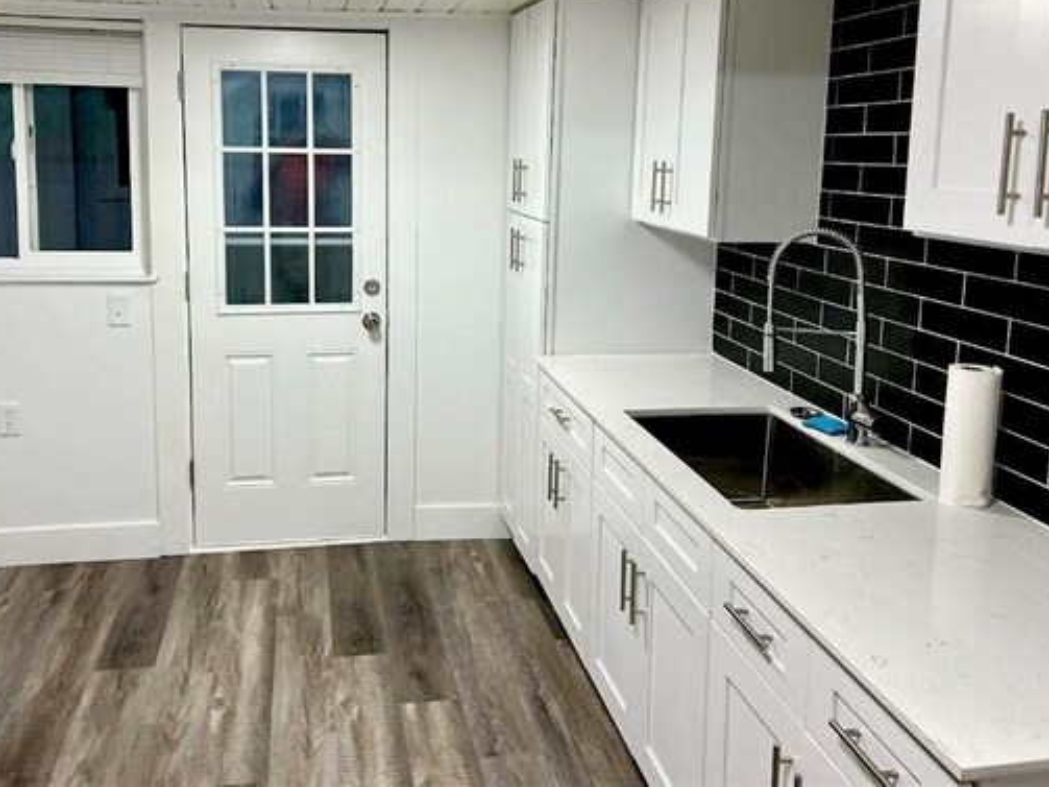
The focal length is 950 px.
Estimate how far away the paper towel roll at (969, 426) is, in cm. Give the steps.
Edge pixels: (976, 363), (964, 507)
Actual size: about 29.1 cm
Size in pixels = sqrt((976 - 964)^2 + (507 - 363)^2) = 144 px
Distance = focal length * actual size / size in pixels = 950 * 29.1 / 144 = 192.0 cm
